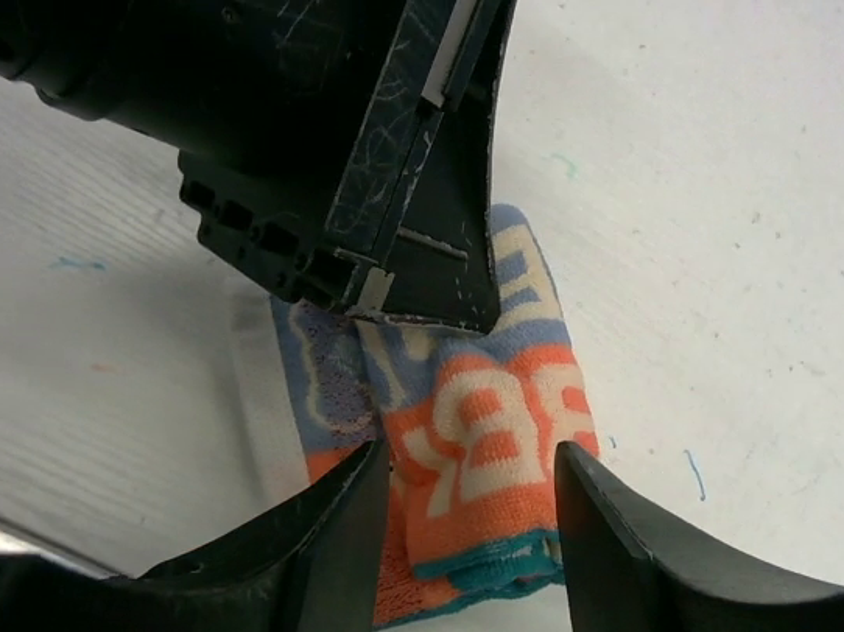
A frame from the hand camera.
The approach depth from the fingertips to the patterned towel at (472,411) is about 31 mm.
